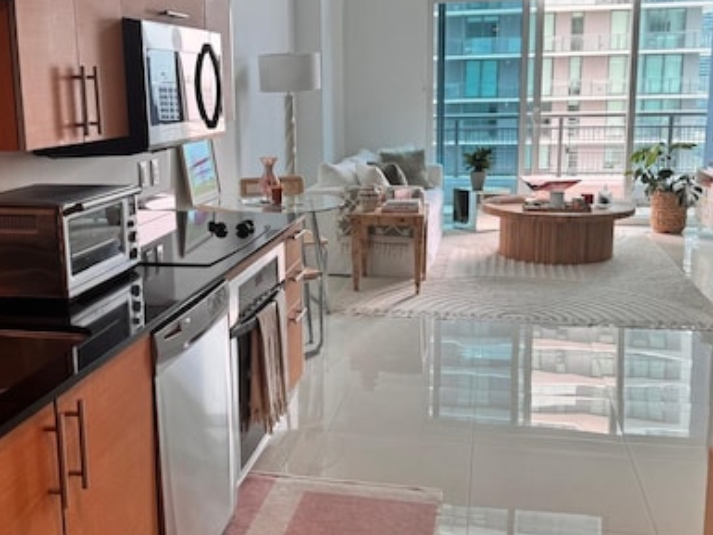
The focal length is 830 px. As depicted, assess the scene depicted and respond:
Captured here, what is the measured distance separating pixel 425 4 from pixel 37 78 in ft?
23.8

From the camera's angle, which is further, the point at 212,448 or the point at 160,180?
the point at 160,180

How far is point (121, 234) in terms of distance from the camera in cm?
247

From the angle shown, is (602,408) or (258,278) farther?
(602,408)

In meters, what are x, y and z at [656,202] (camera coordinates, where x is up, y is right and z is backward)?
(0.63, 2.88, -8.11)

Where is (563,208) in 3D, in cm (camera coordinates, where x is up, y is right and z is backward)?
(48, 166, -673)

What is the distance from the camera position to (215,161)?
469 cm

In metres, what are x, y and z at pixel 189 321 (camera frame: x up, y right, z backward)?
(-0.14, -0.45, -2.21)

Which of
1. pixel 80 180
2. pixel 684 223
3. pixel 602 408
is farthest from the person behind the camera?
pixel 684 223

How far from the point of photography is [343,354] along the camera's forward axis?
4.46 m

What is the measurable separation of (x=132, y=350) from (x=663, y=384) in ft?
9.72

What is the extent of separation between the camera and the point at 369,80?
8.94m

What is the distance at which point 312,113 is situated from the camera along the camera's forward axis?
7.71 metres

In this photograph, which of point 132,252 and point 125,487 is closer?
point 125,487

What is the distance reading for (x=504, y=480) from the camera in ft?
10.1

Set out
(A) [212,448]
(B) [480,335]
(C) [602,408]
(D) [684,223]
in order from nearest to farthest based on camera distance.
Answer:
(A) [212,448]
(C) [602,408]
(B) [480,335]
(D) [684,223]

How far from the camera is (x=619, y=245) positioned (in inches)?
294

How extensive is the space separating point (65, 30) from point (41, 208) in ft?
1.59

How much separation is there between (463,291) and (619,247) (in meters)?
2.24

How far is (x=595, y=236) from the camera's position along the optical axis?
265 inches

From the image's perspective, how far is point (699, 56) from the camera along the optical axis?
879 cm

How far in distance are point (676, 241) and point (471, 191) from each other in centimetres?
197

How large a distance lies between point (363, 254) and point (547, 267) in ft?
4.94
